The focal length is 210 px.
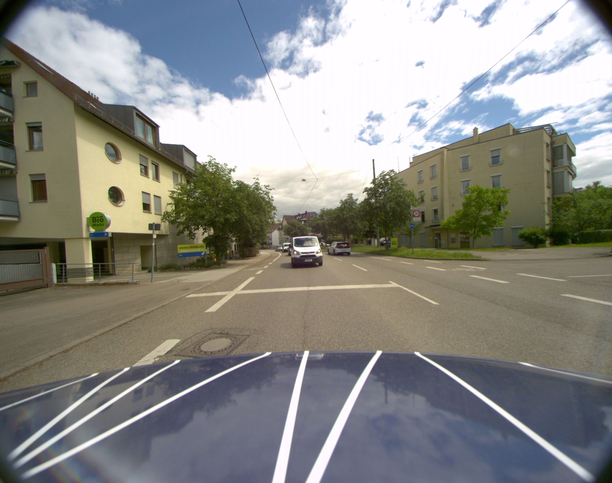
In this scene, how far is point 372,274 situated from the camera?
10.5 metres

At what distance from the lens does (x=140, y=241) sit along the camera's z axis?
54.7 ft

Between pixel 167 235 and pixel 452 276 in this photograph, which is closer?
pixel 452 276

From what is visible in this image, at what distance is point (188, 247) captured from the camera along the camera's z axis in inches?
672

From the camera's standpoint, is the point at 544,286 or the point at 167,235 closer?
the point at 544,286

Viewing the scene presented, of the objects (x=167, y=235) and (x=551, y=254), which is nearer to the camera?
(x=551, y=254)

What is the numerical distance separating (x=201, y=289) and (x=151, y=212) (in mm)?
12119

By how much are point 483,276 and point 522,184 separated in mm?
22391

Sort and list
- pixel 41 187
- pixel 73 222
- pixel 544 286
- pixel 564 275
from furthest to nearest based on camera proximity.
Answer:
pixel 41 187, pixel 73 222, pixel 564 275, pixel 544 286

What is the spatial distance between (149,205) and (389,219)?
74.3 feet

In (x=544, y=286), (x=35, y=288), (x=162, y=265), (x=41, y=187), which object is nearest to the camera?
(x=544, y=286)

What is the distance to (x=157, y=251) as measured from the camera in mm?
17852

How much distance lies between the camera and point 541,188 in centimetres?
2206

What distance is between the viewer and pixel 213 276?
13.1m

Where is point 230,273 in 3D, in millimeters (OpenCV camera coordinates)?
(-5031, 1937, 14110)

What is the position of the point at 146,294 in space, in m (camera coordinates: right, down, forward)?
(-6.39, 1.99, 8.52)

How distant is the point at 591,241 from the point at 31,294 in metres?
35.2

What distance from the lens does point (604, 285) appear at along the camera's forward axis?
6494 mm

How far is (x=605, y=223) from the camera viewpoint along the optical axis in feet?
66.3

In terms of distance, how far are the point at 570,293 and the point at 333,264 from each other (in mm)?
10499

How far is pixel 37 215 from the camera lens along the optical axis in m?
11.5

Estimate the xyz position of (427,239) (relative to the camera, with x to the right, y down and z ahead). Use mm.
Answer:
(16777, -544, 29945)

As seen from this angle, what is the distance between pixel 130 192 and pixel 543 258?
26354 millimetres
